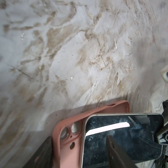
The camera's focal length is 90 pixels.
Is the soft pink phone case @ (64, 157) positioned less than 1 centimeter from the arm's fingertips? nope
